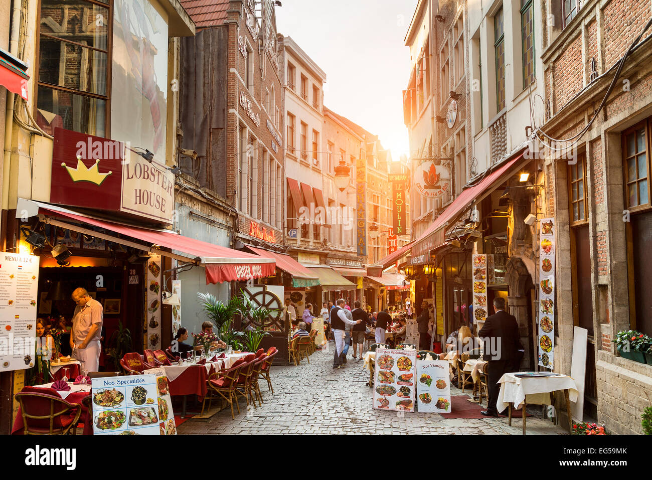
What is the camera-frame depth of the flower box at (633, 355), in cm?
576.6
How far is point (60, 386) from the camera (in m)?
6.191
